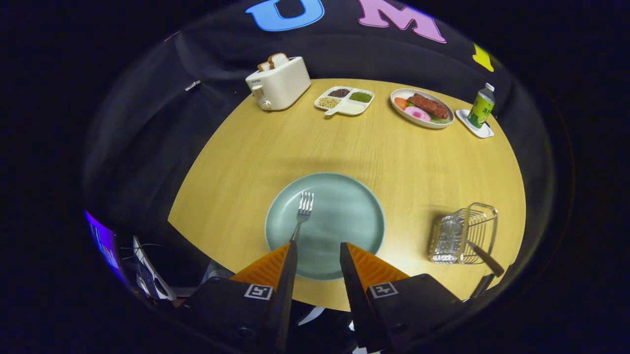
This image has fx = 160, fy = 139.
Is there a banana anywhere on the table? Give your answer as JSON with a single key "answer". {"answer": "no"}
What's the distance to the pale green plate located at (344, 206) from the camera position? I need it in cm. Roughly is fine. 27 centimeters
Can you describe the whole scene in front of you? I see a light wooden table set with a pale green plate holding a fork, and a wire basket off to the right. Along the far side are a white toaster with bread in it, a sectioned dish of small foods, an oval plate of food and a green-labelled bottle on a small tray. Dark fabric surrounds the table, with large colourful letters at the back.
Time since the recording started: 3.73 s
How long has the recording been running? 3.73 seconds
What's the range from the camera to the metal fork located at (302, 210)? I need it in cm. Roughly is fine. 28 centimeters
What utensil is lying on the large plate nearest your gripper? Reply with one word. Fork
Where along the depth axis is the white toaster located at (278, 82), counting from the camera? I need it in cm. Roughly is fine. 36 centimeters
